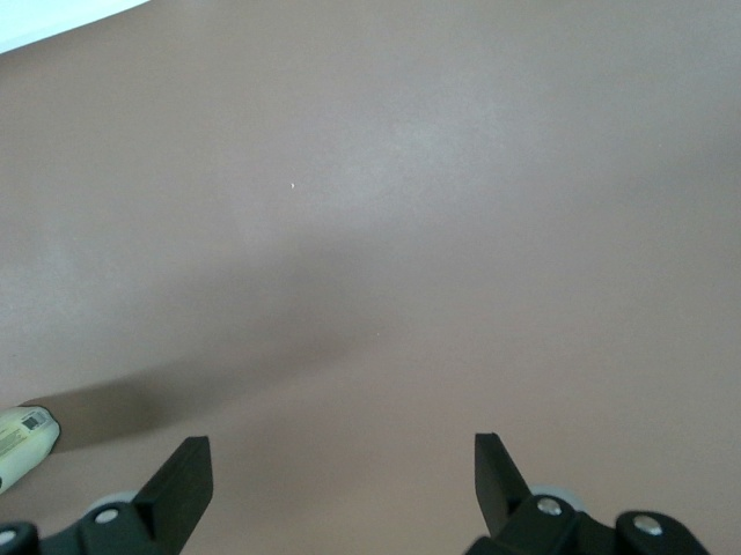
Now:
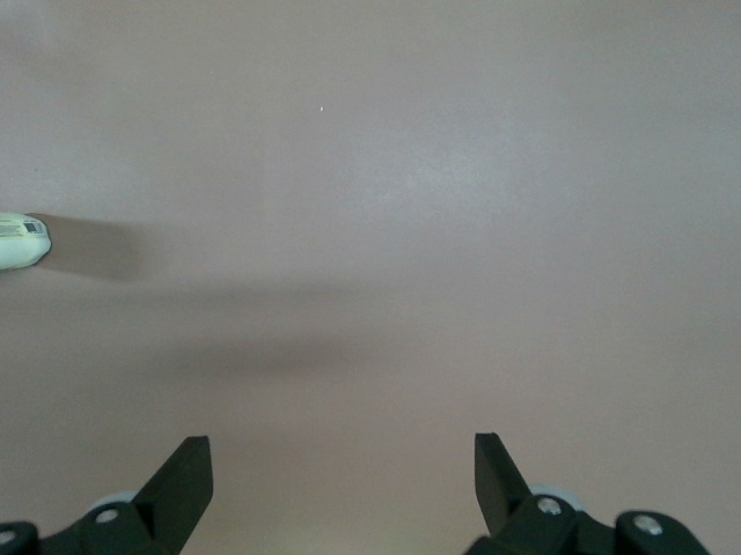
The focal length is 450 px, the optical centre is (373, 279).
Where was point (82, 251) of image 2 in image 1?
[95, 420]
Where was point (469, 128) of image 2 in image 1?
[456, 149]
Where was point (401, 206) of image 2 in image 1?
[411, 256]
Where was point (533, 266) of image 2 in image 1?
[570, 268]
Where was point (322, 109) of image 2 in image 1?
[292, 184]
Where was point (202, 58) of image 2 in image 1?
[143, 176]
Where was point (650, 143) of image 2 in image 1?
[653, 95]
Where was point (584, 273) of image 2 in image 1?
[626, 256]
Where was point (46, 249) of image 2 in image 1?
[57, 433]
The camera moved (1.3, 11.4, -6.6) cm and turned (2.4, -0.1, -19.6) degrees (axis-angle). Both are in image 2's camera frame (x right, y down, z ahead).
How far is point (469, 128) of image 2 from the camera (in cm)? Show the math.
Match in image 1: (456, 149)
Lens distortion: small
Corrected for the turn = (456, 149) rotated by (-2.4, 0.1, 19.6) degrees = (491, 204)
Disparity in y = 204 - 128 = 76 px
Pixels from centre = 204 - 279 = -75 px
Depth = (focal length * move down - pixels from centre * move ahead) / disparity = (450 * 11.4 - (-75) * (-6.6)) / 76 = (5130 - 495) / 76 = 4635 / 76 = 61.0 cm
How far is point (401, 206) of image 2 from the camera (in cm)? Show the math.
Match in image 1: (411, 256)
Lens distortion: small
Corrected for the turn = (411, 256) rotated by (-2.4, 0.1, 19.6) degrees = (414, 289)
Disparity in y = 289 - 206 = 83 px
Pixels from centre = 289 - 279 = 10 px
Depth = (focal length * move down - pixels from centre * move ahead) / disparity = (450 * 11.4 - 10 * (-6.6)) / 83 = (5130 - (-66)) / 83 = 5196 / 83 = 62.6 cm
